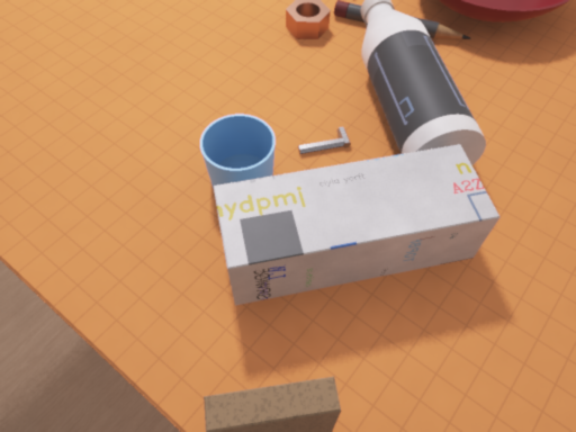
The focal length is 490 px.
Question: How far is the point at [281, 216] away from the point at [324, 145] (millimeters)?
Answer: approximately 120 mm

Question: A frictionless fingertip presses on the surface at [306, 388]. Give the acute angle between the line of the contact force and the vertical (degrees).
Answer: approximately 1°

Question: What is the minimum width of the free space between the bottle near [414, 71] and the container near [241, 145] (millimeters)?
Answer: approximately 97 mm

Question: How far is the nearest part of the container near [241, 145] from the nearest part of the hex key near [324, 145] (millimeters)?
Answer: approximately 27 mm

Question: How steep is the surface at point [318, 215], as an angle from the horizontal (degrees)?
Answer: approximately 0°

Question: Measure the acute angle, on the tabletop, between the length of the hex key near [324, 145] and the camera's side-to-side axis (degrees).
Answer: approximately 13°

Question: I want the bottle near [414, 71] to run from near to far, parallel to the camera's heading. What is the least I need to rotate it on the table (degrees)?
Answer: approximately 11°

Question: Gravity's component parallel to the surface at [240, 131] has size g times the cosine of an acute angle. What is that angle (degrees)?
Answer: approximately 4°

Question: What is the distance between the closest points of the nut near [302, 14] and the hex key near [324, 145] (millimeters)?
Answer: approximately 126 mm

